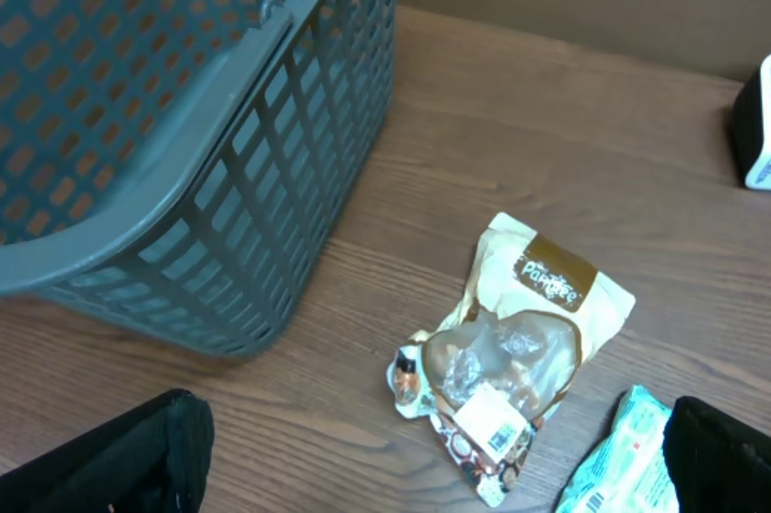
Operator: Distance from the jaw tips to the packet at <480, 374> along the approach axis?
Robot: approx. 23.3 cm
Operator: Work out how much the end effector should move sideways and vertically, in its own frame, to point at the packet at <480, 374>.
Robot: 3.7 cm to the right / 19.1 cm down
